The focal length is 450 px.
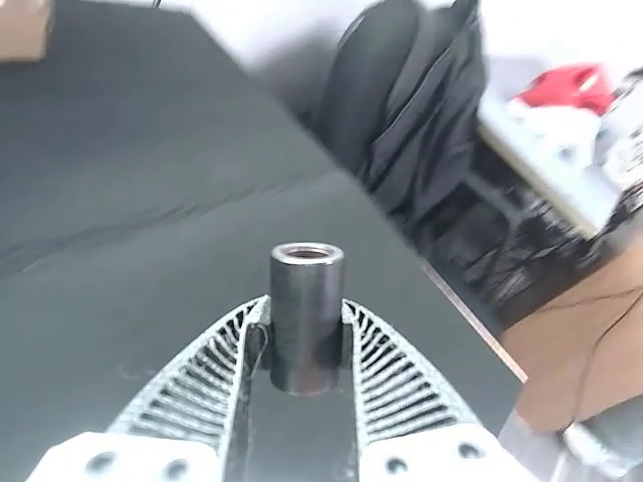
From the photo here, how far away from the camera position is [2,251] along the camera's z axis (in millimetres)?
274

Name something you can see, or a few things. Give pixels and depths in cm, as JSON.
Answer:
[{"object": "dark metal sleeve", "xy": [306, 332], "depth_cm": 11.9}]

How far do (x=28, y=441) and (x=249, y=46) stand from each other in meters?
0.681

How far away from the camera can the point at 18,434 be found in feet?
0.737

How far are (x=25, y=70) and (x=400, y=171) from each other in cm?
70.0

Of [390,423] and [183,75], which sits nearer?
[390,423]

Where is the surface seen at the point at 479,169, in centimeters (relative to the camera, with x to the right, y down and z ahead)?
(35.2, -17.2, 108.4)

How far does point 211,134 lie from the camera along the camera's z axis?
1.462ft

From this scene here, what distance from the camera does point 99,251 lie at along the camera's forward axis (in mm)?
309

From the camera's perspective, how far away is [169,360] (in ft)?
0.949

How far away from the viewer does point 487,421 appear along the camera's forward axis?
1.349 feet

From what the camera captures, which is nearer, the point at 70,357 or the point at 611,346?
the point at 70,357

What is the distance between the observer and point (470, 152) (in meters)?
1.046

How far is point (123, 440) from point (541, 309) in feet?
3.880

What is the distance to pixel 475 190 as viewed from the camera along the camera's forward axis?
3.485 feet

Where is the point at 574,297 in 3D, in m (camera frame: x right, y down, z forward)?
(0.563, 0.131, 1.058)

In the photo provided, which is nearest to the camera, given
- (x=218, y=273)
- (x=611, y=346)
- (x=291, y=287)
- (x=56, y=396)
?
(x=291, y=287)

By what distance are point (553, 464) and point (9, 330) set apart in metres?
1.366
